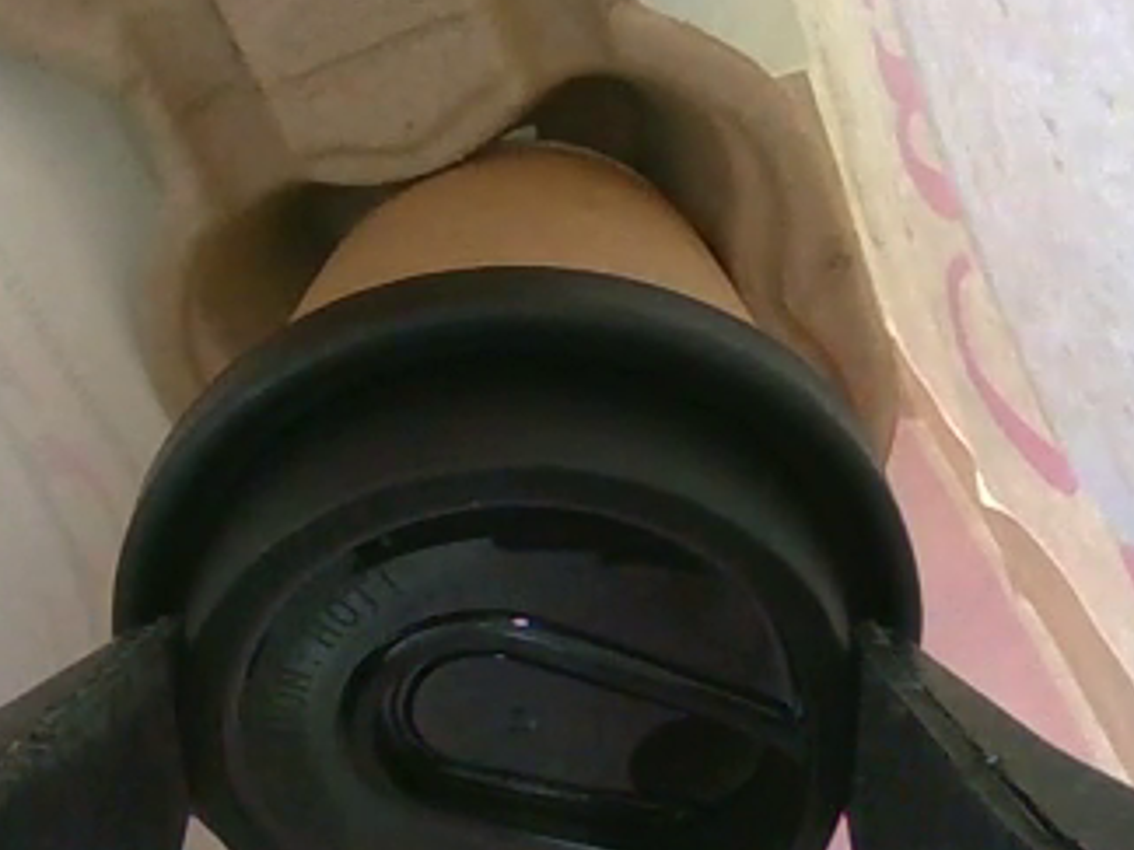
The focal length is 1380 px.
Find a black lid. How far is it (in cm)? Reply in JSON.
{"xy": [516, 550], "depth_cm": 13.1}
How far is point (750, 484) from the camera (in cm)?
13.1
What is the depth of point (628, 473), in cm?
12.3
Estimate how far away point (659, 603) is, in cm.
13.4
